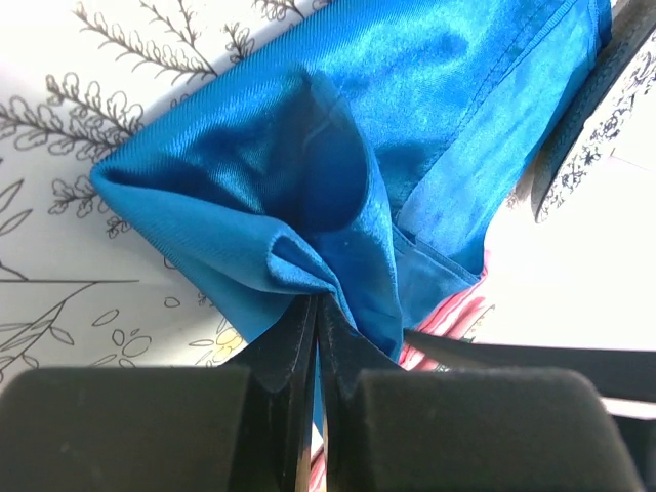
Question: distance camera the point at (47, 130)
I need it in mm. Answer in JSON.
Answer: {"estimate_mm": 65}

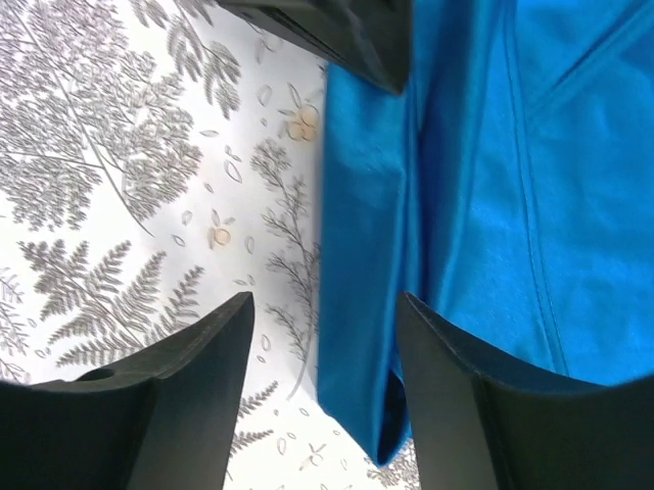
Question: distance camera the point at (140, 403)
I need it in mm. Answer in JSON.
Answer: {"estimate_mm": 61}

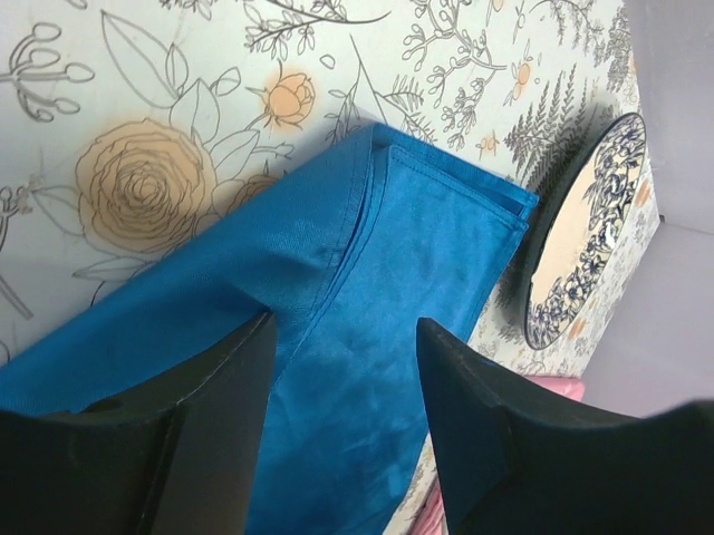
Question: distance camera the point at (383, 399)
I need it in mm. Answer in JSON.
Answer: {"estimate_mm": 275}

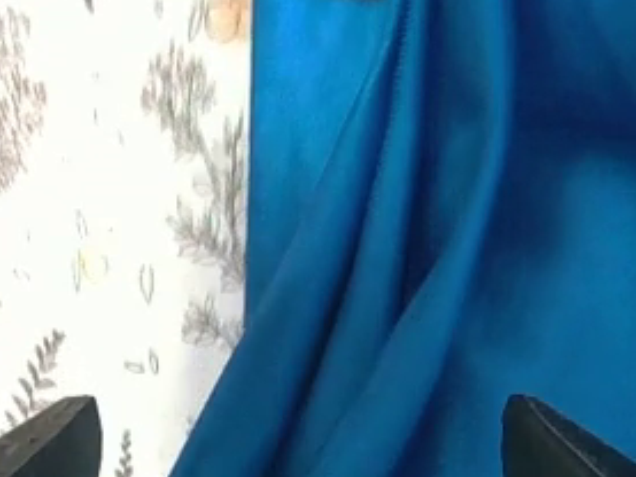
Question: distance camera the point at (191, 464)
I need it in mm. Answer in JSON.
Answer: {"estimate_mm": 157}

